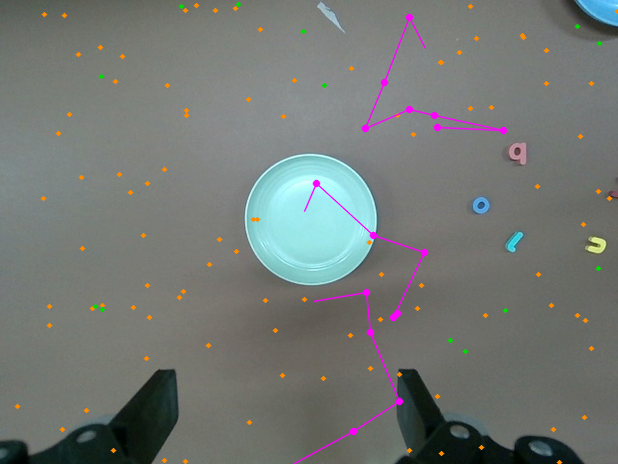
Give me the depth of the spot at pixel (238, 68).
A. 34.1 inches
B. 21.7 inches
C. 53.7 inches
B.
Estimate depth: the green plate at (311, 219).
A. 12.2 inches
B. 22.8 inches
B.
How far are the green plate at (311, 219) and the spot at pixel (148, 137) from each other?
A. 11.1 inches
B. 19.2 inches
A.
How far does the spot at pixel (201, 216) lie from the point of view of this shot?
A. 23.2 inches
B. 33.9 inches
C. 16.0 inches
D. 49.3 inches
A.
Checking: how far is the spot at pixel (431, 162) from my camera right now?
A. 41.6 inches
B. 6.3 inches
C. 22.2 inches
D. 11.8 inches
C.
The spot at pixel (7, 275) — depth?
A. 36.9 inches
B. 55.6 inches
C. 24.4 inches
C.
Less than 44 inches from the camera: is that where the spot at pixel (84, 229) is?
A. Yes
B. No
A.
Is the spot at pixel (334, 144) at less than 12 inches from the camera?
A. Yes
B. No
B.
